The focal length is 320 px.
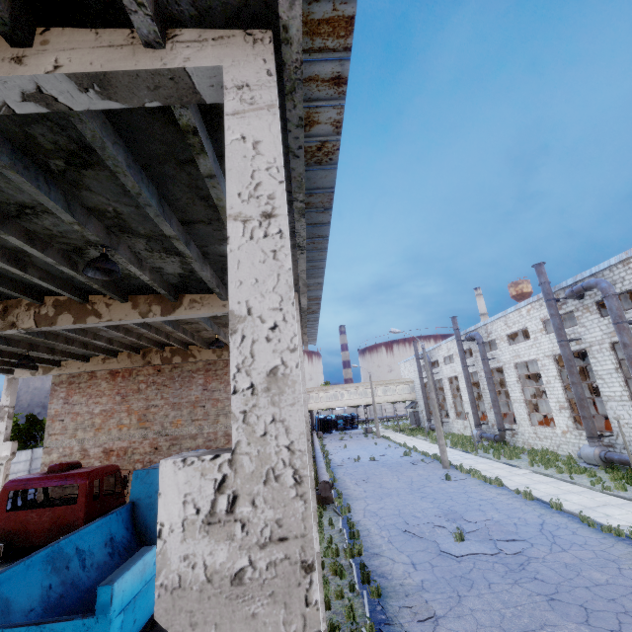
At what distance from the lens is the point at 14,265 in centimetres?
604

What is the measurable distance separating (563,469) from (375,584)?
16.4 m

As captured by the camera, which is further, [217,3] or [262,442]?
[217,3]

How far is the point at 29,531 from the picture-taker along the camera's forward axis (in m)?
9.99

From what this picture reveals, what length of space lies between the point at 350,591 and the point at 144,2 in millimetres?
12017

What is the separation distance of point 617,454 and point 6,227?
2632cm

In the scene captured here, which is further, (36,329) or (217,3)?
(36,329)

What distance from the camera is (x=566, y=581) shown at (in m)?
8.34

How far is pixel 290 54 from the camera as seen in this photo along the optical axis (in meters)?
2.48

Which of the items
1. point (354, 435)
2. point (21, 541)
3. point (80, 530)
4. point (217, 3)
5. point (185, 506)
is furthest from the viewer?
point (354, 435)

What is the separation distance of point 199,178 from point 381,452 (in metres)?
32.1

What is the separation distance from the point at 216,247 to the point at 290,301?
4626 millimetres

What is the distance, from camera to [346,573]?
9.83 metres

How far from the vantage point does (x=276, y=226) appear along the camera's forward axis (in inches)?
79.5

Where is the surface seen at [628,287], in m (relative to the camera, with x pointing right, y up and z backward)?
(16.92, 1.52, -17.11)

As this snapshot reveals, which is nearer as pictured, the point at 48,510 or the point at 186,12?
the point at 186,12

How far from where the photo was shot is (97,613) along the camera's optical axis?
12.0ft

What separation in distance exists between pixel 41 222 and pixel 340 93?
510cm

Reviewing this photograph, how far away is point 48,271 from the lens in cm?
684

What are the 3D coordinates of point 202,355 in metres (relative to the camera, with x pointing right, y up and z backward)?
(-5.27, -1.82, -14.74)

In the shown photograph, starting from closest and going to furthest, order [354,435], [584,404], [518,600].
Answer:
[518,600] → [584,404] → [354,435]

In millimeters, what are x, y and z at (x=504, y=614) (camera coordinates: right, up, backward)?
(4374, -6946, -7348)

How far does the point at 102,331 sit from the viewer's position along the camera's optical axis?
11633 mm
